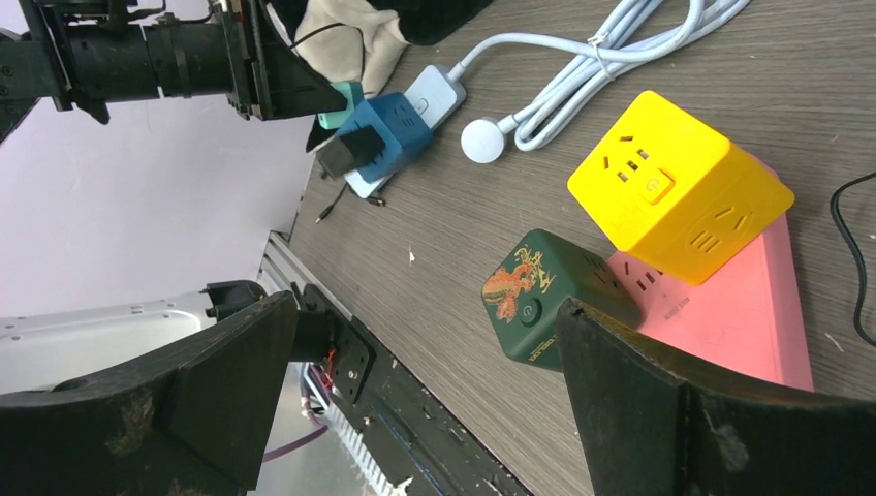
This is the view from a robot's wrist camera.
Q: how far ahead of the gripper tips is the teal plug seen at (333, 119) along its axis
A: Still 0.306m.
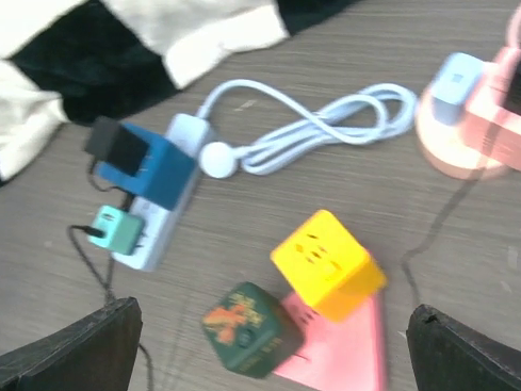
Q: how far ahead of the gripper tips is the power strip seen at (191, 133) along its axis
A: Still 0.334m.
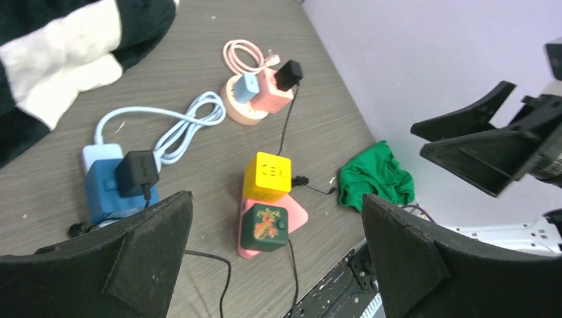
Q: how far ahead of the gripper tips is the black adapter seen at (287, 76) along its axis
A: Still 0.362m.
